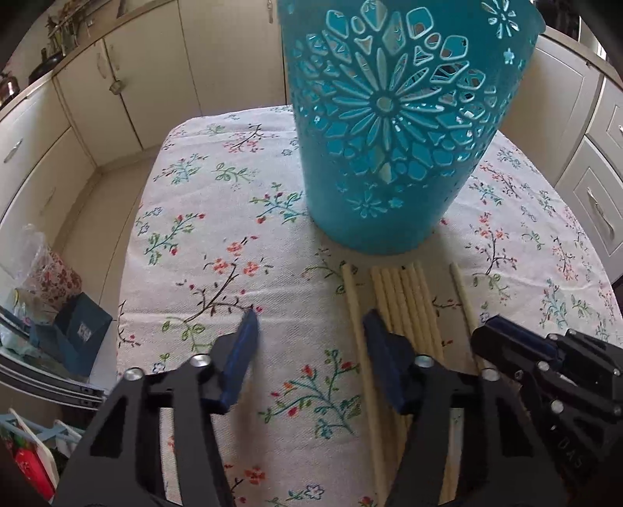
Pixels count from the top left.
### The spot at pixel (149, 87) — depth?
Maybe 64.0 centimetres.

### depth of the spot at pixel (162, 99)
Close to 71.1 centimetres.

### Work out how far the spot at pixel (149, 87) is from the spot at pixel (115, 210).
~54.9 centimetres

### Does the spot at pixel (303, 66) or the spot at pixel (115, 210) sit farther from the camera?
Looks like the spot at pixel (115, 210).

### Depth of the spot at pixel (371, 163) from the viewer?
About 9.1 centimetres.

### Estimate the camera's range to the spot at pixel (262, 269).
About 14.3 centimetres from the camera.

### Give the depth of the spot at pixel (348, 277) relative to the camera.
Somewhere near 14.0 centimetres.

